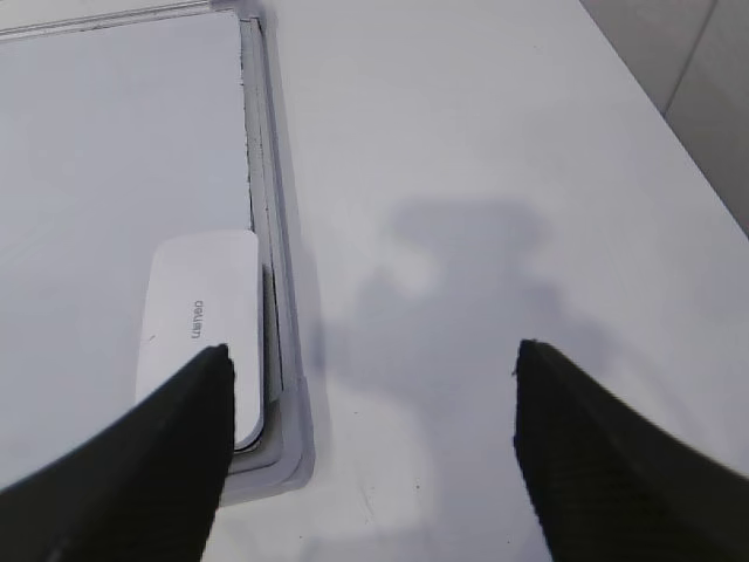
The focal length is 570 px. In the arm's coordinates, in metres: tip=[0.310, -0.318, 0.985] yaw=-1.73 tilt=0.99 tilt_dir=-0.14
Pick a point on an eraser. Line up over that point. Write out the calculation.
Eraser: pixel (199, 317)
Spot straight below the gripper: (379, 522)
Offset right in the picture ≈ -0.092 m
Offset up in the picture ≈ 0.097 m
Picture right, in the arm's axes = (cos(yaw), sin(yaw)) = (cos(-1.73), sin(-1.73)) = (-0.159, -0.987)
Picture up, in the arm's axes = (-sin(yaw), cos(yaw)) = (0.987, -0.159)
Move = offset right × picture right + offset up × picture up = -0.092 × (-0.159, -0.987) + 0.097 × (0.987, -0.159) = (0.110, 0.075) m
Goal = tip + move = (0.310, -0.318) + (0.110, 0.075) = (0.420, -0.243) m
Distance to move = √(0.110² + 0.075²) = 0.133 m
Already lined up (within 0.02 m)? 0.133 ≥ 0.02, so no
